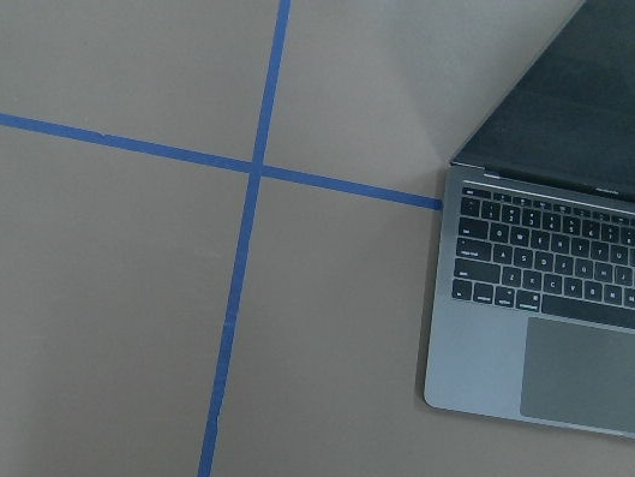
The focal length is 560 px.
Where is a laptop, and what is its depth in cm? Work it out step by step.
Pixel: (533, 343)
Opposite edges: (529, 67), (529, 422)
Apparent size = 422 - 67 = 355 px
True size ≈ 28.5 cm
Depth = focal length × true size / apparent size = 560 × 28.5 / 355 = 45.0 cm
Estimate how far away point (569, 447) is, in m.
0.481
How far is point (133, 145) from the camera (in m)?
0.480
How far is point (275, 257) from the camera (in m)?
0.479
